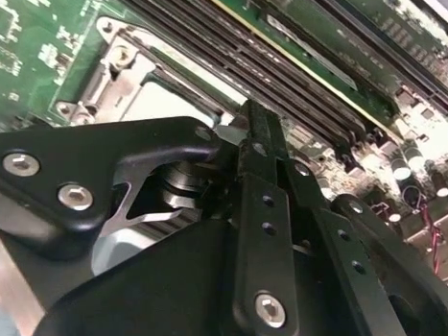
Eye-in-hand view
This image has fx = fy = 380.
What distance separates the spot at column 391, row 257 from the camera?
4.0 inches
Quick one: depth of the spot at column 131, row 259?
2.8 inches
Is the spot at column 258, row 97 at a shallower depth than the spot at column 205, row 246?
No
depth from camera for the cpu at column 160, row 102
7.3 inches
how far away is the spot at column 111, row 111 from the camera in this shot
7.6 inches
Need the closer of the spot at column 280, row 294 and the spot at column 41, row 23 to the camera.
The spot at column 280, row 294
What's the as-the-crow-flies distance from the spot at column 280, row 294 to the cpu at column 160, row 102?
5.3 inches
